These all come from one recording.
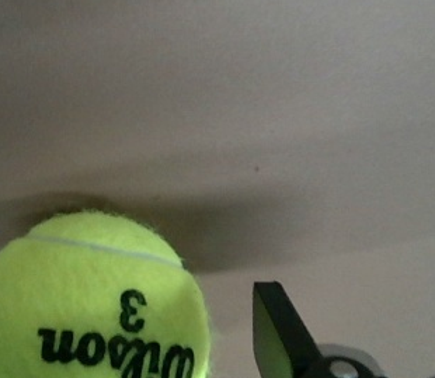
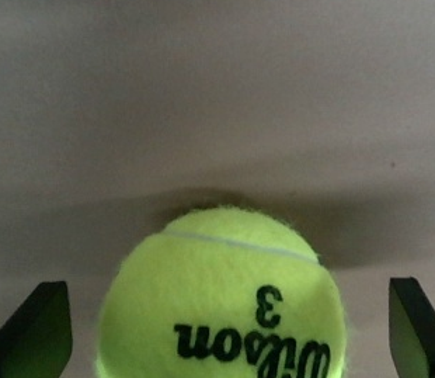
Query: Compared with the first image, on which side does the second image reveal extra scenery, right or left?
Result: Left
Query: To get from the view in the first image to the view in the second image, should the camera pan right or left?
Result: Left
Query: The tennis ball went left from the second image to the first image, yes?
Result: Yes
